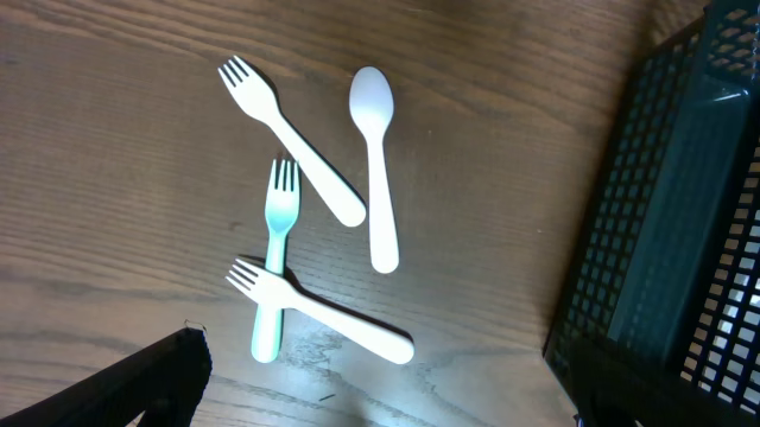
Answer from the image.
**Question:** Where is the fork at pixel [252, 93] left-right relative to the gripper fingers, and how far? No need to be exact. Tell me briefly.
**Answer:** Roughly 0.10 m left.

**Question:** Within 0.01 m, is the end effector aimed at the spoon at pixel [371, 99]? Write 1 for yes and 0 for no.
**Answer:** 0

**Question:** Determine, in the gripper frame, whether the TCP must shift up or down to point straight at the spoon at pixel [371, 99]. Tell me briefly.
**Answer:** It's up.

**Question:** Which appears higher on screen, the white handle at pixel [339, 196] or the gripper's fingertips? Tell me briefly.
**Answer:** In the camera image, the white handle at pixel [339, 196] appears higher than the gripper's fingertips.

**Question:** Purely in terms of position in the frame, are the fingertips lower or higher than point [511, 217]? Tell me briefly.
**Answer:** In the frame, the fingertips appear lower than point [511, 217].

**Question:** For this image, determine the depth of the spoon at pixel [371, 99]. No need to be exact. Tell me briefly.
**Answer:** I'd estimate 0.30 m.

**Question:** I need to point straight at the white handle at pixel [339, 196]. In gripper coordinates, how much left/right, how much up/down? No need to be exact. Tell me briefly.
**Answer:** Go 0.03 m left and 0.05 m down.

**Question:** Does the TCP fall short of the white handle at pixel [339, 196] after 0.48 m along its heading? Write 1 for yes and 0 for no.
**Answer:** 0

